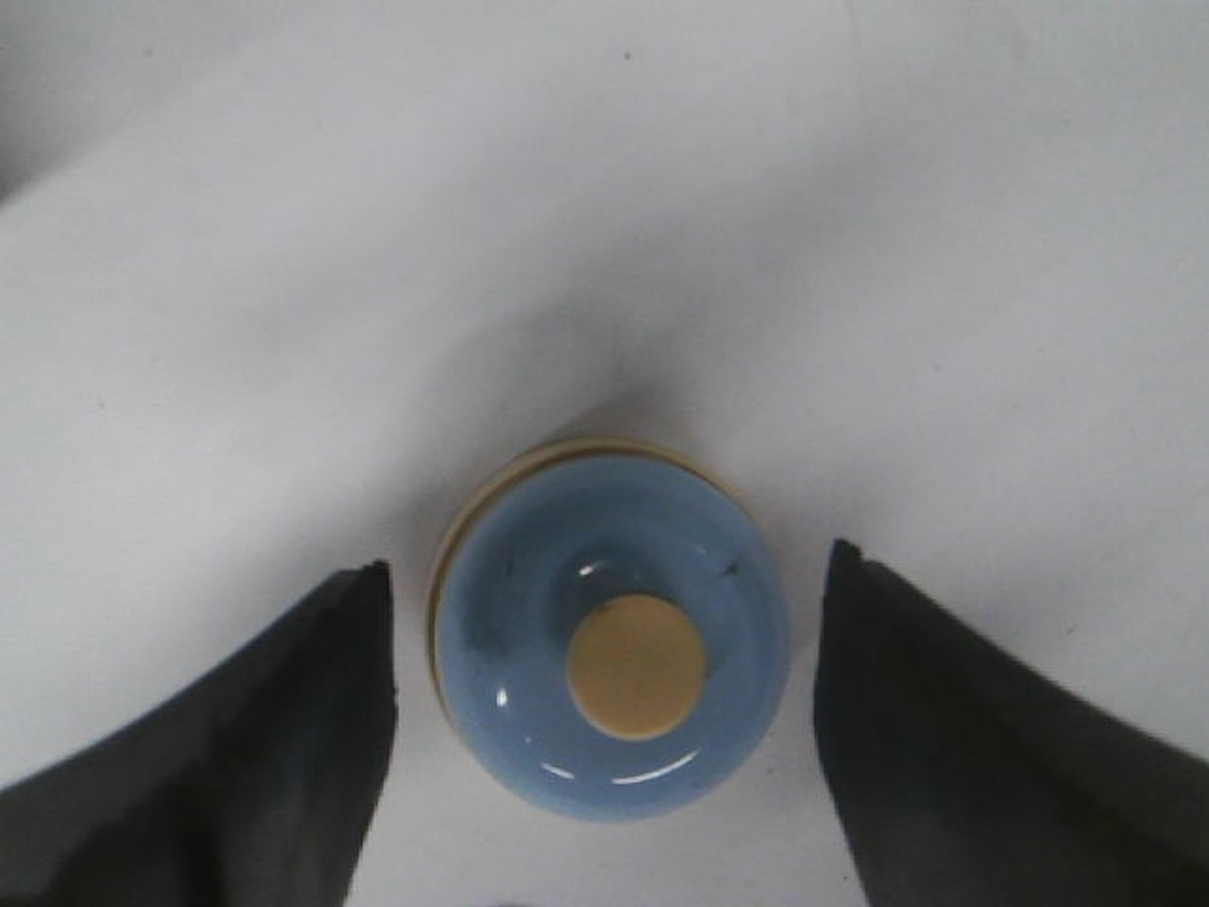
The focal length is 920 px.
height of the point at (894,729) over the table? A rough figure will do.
81 millimeters
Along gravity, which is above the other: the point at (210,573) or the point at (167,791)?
The point at (167,791)
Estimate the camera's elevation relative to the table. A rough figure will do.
172 millimeters
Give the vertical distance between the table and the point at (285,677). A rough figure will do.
80 millimeters
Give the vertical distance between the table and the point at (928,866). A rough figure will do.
88 millimeters
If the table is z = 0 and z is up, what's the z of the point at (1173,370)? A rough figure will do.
0 millimeters
